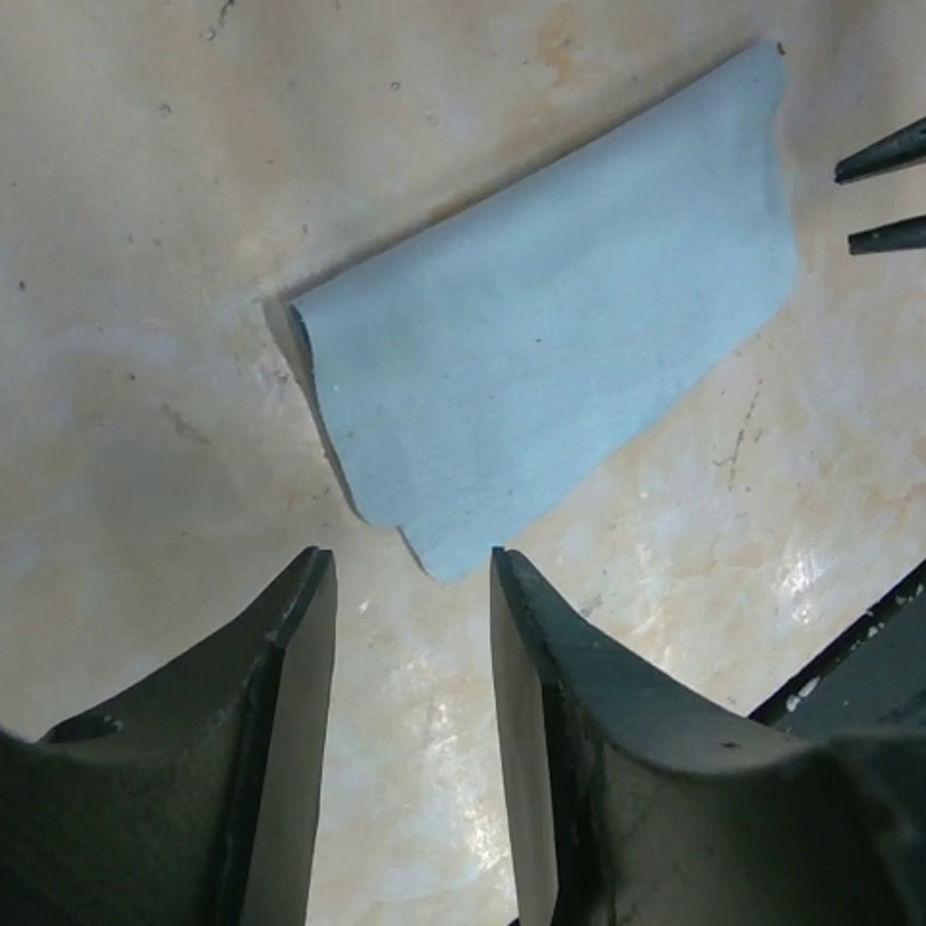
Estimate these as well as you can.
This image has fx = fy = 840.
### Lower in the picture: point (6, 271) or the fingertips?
The fingertips.

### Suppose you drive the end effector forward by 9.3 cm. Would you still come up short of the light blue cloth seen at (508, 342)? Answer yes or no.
No.

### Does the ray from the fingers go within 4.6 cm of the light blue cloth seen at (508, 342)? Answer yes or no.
Yes.

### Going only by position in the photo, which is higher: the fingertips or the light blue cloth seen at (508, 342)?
The light blue cloth seen at (508, 342).

